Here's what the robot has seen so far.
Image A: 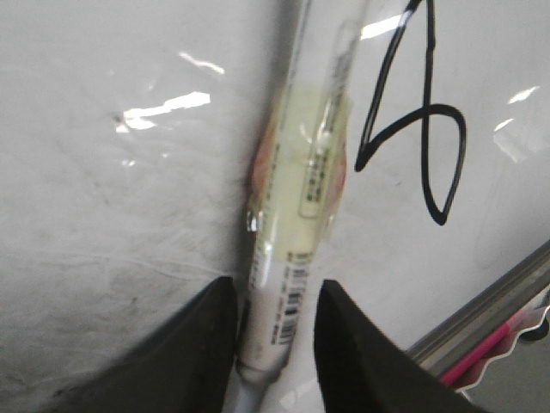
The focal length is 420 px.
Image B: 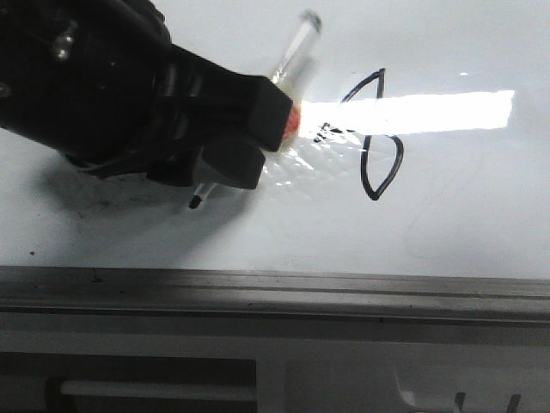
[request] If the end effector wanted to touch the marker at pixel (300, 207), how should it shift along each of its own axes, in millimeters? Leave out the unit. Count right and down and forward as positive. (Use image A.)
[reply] +6, -31, -3
